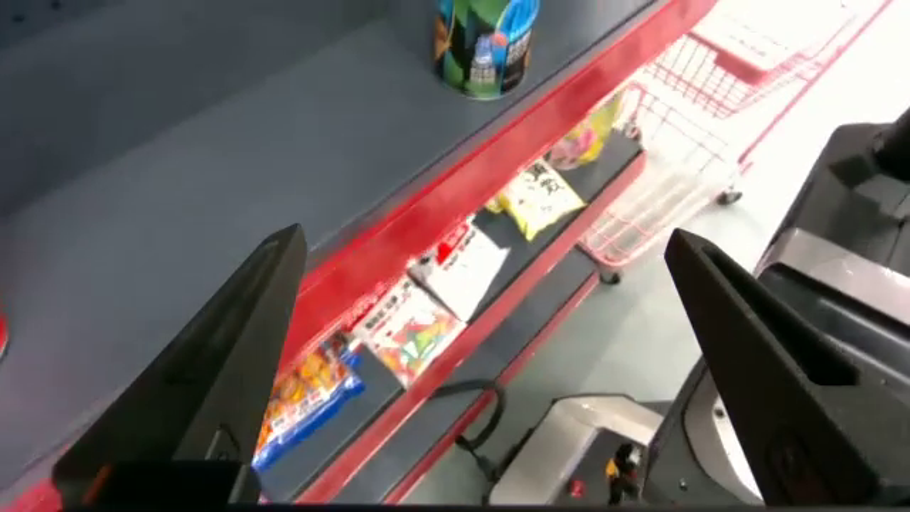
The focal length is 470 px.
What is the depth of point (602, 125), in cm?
81.4
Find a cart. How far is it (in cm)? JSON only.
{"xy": [708, 98], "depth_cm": 79.8}
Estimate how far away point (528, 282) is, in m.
0.760
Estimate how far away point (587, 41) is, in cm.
35.9
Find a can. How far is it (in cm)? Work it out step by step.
Pixel: (481, 36)
Endpoints: (435, 49), (529, 49)
Size in the image = 529 − 435 = 94 px
Actual size ≈ 6.3 cm
Distance = focal length × actual size / size in the image = 470 × 6.3 / 94 = 31.5 cm
